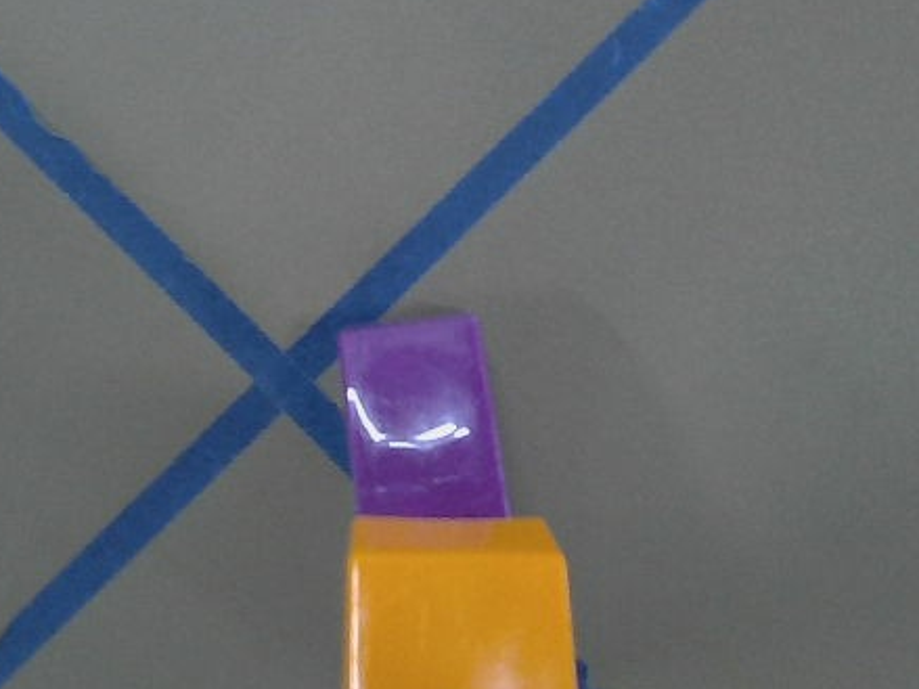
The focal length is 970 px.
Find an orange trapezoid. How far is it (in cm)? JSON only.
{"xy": [459, 648], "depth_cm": 14.4}
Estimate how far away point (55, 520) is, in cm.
23.4
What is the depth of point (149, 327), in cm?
23.2
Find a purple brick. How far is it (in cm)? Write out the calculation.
Pixel: (423, 417)
Edges: (349, 431), (494, 413)
Size in the image = sqrt((494 - 349)^2 + (431 - 413)^2) = 146 px
Real size ≈ 3.1 cm
Depth = focal length * real size / size in the image = 970 * 3.1 / 146 = 20.6 cm
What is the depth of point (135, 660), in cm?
23.4
